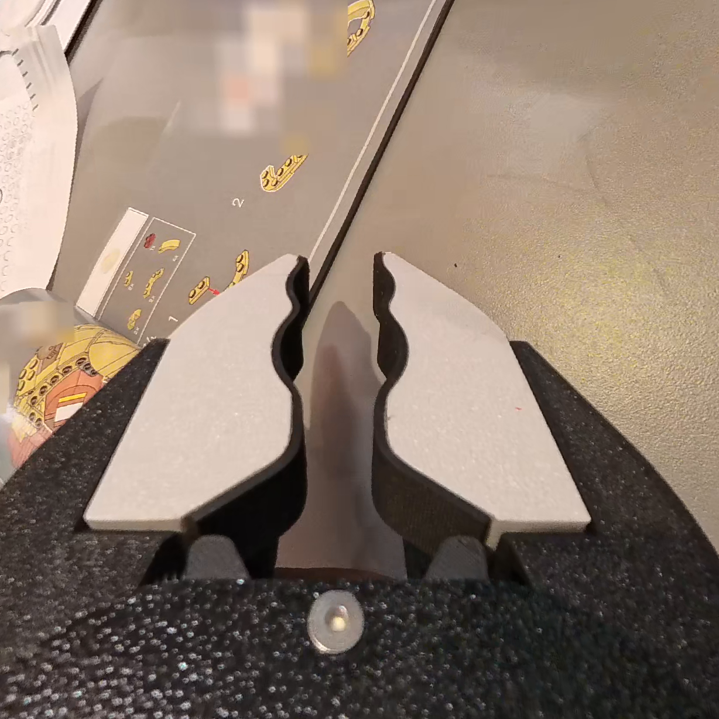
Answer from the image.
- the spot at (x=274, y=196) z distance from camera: 0.180 meters
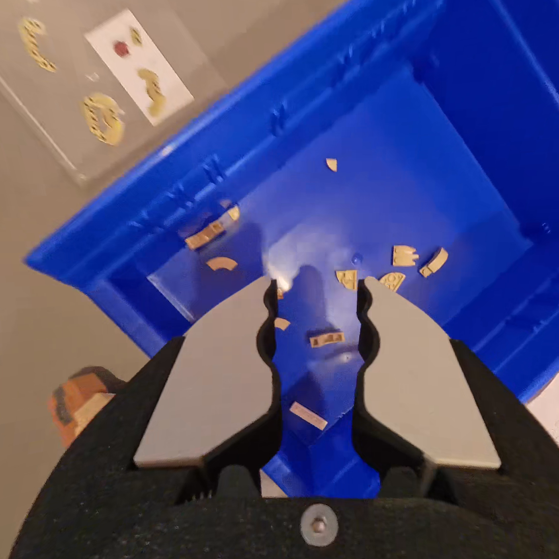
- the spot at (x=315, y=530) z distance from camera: 0.049 meters
